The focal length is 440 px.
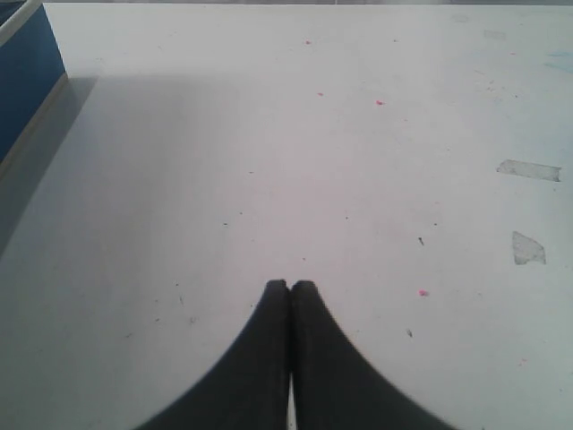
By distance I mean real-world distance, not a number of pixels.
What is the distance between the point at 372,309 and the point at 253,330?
0.625 feet

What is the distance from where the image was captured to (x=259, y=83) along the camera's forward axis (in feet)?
1.519

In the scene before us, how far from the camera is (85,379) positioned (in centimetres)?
22.9

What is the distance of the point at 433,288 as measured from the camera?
0.278 m

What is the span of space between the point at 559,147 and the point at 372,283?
239mm

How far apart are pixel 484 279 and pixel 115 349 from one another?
0.226m

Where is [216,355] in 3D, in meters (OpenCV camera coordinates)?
(-0.037, 0.087, 0.240)

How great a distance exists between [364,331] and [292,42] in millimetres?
387

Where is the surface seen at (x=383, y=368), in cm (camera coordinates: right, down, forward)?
(5.3, 9.3, 23.8)

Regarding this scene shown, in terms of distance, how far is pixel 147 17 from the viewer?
578 mm

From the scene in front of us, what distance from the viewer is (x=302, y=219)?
1.051ft

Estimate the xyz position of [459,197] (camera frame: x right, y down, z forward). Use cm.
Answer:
(13.5, 0.2, 34.4)

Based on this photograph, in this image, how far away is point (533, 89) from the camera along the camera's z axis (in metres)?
0.468

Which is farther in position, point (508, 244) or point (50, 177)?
point (50, 177)

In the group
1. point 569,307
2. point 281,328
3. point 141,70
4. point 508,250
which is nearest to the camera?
point 281,328

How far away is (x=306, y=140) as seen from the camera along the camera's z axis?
39.4 centimetres

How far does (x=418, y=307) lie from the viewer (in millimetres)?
267

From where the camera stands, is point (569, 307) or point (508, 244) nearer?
point (569, 307)

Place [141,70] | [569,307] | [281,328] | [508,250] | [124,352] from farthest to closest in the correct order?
[141,70]
[508,250]
[569,307]
[124,352]
[281,328]

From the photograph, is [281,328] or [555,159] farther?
[555,159]

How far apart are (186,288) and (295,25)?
41.6cm

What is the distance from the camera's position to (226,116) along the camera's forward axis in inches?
16.44

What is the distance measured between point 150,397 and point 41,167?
0.222 meters
